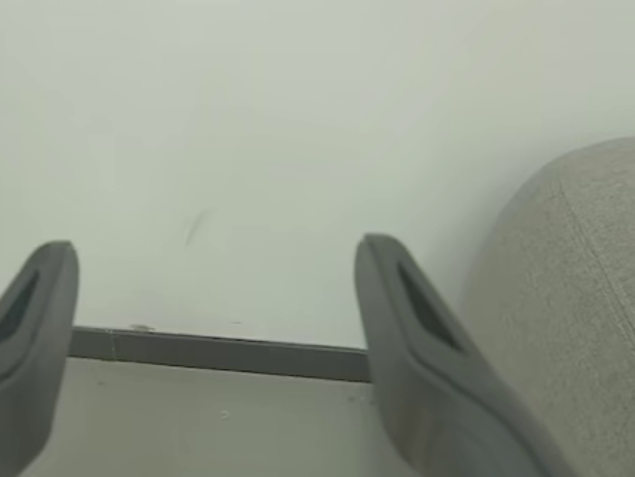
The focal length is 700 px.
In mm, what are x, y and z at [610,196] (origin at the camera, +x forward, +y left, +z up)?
(449, -167, 25)

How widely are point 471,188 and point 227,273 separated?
0.779 feet

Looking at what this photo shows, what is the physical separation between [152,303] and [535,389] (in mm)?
421

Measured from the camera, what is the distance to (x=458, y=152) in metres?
0.60

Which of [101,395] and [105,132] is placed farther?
[101,395]

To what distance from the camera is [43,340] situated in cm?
8.6

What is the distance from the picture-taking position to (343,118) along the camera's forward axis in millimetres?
589

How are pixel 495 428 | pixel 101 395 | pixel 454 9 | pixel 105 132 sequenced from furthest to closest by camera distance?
pixel 101 395
pixel 105 132
pixel 454 9
pixel 495 428

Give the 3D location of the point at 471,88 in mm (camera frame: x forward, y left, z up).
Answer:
(568, -115, 115)

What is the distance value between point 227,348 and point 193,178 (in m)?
0.21

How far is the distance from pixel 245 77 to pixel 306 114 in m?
0.06

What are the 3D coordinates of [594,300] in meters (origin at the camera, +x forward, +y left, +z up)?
(0.400, -0.141, -0.032)

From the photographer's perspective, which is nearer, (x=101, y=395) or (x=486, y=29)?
(x=486, y=29)

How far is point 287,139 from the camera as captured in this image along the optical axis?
60.3cm

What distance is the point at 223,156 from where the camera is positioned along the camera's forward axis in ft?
2.02

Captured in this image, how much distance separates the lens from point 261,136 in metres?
0.60

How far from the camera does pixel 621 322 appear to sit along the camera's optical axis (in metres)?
0.38

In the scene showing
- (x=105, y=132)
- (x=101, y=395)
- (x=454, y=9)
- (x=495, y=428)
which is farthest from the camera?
(x=101, y=395)

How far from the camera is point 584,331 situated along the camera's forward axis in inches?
15.52

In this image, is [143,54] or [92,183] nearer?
[143,54]

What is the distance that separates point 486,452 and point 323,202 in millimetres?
565

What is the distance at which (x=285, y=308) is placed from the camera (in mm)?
715

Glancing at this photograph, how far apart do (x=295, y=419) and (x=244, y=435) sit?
55 millimetres
